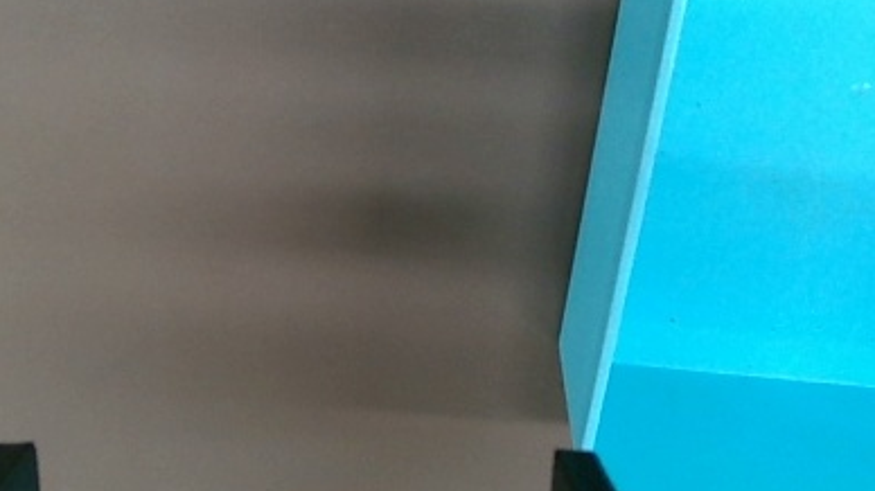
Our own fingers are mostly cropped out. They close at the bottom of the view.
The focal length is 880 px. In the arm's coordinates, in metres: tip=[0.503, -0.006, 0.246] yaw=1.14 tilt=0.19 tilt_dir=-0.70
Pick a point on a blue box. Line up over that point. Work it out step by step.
Blue box: pixel (819, 329)
Going straight down, the gripper lands at: (360, 121)
Gap right in the image ≈ 0.224 m
Gap up in the image ≈ -0.107 m
Image right, in the arm's axes = (cos(yaw), sin(yaw)) = (cos(1.14), sin(1.14)) = (0.418, 0.909)
Image up, in the arm's axes = (-sin(yaw), cos(yaw)) = (-0.909, 0.418)
Move = gap right * image right + gap up * image up = 0.224 * (0.418, 0.909) + (-0.107) * (-0.909, 0.418) = (0.191, 0.159) m
New position = tip + move = (0.503, -0.006) + (0.191, 0.159) = (0.694, 0.153) m
Length of the move = sqrt(0.191^2 + 0.159^2) = 0.249 m
Lined up before moving (within 0.02 m)? 0.249 >= 0.02, so no
